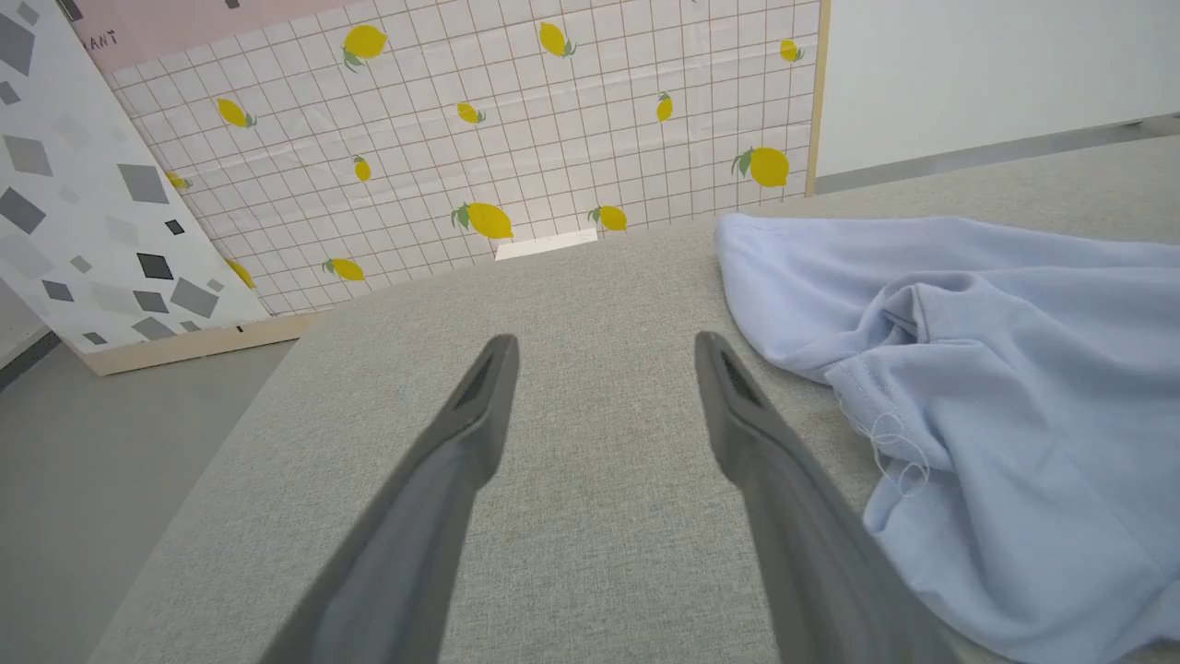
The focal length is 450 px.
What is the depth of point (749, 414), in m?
0.081
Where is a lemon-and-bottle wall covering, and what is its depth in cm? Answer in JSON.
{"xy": [387, 135], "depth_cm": 82.7}
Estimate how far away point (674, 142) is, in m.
0.877
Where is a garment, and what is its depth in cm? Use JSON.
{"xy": [985, 333], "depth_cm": 20.0}
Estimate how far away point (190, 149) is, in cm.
80.8
